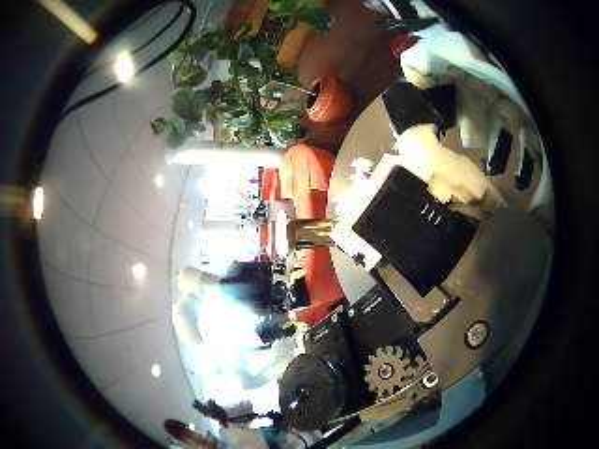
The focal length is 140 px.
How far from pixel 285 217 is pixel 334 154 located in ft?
3.881

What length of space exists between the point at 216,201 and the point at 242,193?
0.953m

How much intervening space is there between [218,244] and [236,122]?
431.7 centimetres

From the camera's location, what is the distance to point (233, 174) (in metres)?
4.546

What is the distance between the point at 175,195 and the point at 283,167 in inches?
95.06

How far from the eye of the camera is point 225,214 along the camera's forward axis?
4650 mm

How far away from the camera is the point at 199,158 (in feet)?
7.213

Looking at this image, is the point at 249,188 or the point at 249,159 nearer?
the point at 249,159

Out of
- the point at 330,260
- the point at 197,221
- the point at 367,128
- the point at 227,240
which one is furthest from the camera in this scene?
the point at 227,240

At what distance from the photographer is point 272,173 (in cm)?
330.8

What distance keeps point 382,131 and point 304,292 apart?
126.4 cm

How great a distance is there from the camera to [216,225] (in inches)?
168.52

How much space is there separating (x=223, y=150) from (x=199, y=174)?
196.0 cm

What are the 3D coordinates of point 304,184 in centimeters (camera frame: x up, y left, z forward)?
(47.5, -12.4, 179.2)

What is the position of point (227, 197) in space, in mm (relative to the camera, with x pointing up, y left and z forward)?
(816, 2338, 4577)

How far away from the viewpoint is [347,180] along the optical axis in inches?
23.23

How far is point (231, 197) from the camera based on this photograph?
4.641 metres

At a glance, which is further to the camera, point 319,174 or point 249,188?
point 249,188

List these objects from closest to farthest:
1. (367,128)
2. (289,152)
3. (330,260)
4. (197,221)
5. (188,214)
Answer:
(367,128)
(330,260)
(289,152)
(188,214)
(197,221)

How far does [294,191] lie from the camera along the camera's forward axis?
208.4 centimetres

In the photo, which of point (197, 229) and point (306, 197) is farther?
point (197, 229)

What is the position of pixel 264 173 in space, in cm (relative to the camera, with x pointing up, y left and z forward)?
(117.0, 72.8, 330.0)

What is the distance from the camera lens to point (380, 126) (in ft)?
1.311
